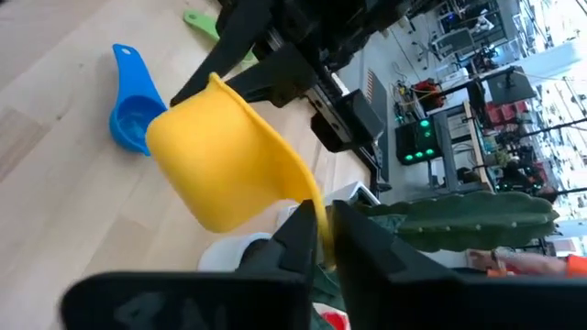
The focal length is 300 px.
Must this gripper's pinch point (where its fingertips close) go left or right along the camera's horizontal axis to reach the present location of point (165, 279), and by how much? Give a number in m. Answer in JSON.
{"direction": "left", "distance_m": 0.025}

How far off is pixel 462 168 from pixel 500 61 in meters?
1.987

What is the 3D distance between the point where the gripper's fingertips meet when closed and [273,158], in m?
0.028

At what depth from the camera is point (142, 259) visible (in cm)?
31.9

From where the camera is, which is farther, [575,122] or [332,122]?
[575,122]

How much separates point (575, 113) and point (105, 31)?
4.527 m

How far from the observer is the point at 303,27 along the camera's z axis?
0.605 ft

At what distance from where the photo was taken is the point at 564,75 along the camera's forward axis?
351.0cm

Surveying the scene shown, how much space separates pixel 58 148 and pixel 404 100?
14.889ft

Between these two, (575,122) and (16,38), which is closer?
(16,38)

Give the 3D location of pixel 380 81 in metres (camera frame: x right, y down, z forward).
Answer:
(1.130, -1.043, 3.752)

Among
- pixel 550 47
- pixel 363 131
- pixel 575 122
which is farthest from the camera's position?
pixel 550 47

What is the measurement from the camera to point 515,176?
3.146 metres

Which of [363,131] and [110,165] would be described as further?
[110,165]

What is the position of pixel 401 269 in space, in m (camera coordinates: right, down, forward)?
(0.023, 0.022, 0.061)

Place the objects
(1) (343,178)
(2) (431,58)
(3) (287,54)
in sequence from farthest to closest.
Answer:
1. (2) (431,58)
2. (1) (343,178)
3. (3) (287,54)

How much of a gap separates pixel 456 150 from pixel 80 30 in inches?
147.72

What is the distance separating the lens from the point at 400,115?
406.5 cm

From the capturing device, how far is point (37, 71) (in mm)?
292

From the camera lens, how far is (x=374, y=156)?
849 millimetres

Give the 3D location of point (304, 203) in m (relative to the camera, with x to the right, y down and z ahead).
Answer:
(0.005, 0.014, 0.104)

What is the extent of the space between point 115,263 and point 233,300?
0.325 meters

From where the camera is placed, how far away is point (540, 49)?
3778mm

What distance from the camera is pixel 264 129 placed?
112mm

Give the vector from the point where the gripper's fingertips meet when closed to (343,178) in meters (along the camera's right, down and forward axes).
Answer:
(0.115, 0.016, 0.598)

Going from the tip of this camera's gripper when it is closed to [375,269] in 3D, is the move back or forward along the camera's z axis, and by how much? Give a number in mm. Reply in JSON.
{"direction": "back", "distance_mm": 44}

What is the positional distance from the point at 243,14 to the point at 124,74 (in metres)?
0.219
